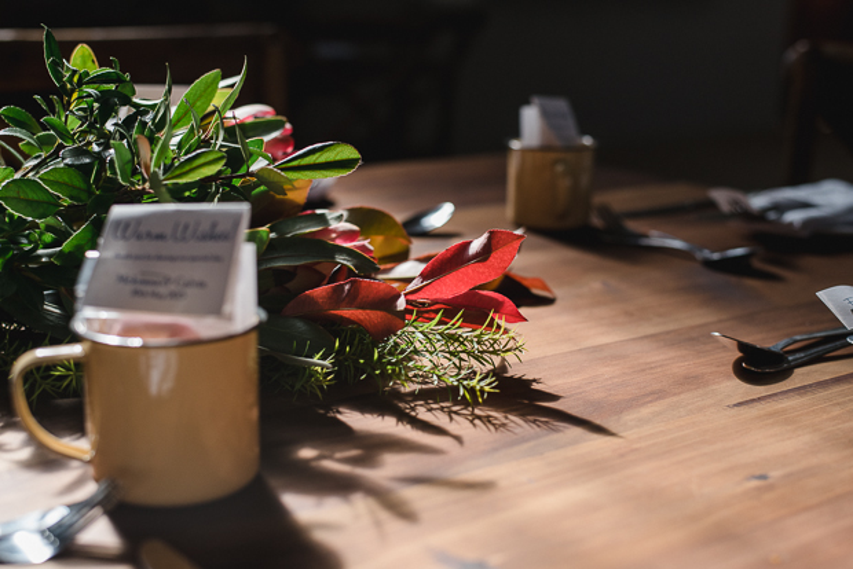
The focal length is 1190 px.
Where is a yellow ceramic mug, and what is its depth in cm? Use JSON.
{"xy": [158, 413], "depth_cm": 55.2}
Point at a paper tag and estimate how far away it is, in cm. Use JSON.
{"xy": [168, 259], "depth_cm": 54.4}
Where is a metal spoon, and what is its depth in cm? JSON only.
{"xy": [667, 241], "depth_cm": 104.5}
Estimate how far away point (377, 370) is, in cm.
70.5
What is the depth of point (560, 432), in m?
0.65
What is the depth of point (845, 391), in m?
0.70
